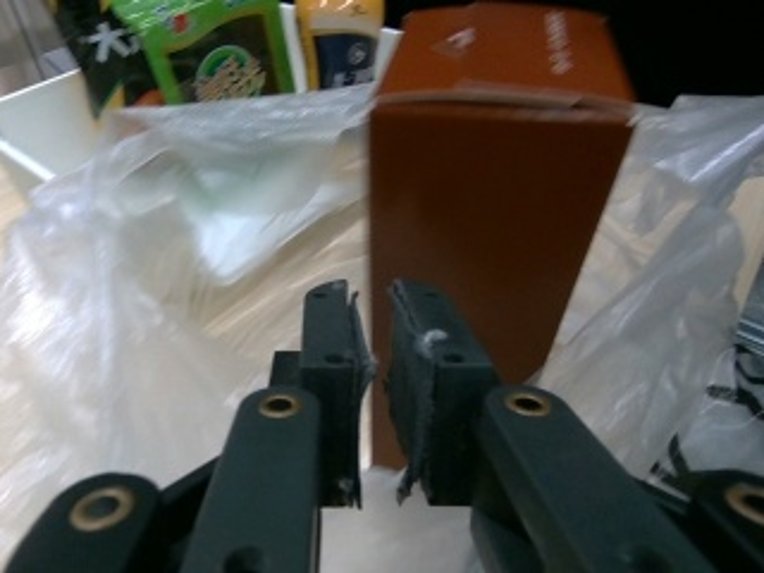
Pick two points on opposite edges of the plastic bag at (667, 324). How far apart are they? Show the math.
Physical size ≈ 13.9 cm
Endpoints: (657, 458), (686, 99)
Size in pixels = √((686 − 657)² + (458 − 99)²) = 360 px
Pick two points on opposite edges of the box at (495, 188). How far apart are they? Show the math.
Physical size ≈ 4.7 cm
Endpoints: (370, 169), (603, 205)
Size in pixels = √((603 − 370)² + (205 − 169)²) = 236 px
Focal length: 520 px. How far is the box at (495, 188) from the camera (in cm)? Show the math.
Distance from the camera = focal length × physical size ÷ size in pixels = 520 × 4.7 ÷ 236 = 10.4 cm
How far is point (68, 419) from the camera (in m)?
0.162
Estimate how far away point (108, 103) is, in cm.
35.9
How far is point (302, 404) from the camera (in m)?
0.070
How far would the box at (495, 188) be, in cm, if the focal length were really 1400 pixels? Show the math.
Distance from the camera = focal length × physical size ÷ size in pixels = 1400 × 4.7 ÷ 236 = 27.9 cm
